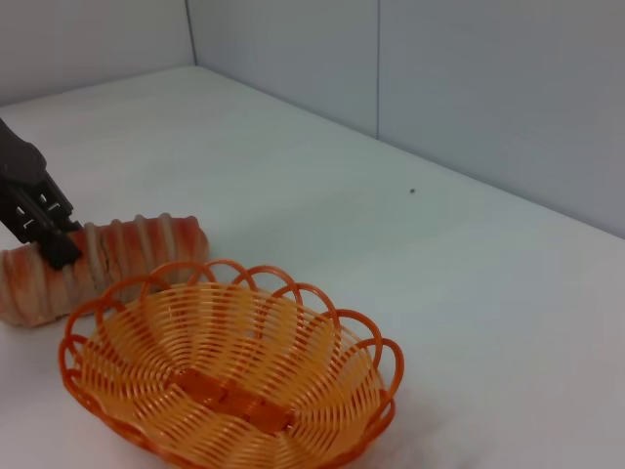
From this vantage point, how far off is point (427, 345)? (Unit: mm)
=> I'd estimate 349 mm.
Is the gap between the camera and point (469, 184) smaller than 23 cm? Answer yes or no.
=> No
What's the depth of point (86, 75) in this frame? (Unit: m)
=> It's 0.849 m away.
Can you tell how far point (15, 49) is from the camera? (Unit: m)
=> Its depth is about 0.781 m.
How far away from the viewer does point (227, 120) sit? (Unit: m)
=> That's 0.704 m.
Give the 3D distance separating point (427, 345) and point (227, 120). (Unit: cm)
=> I'd say 44.4 cm.
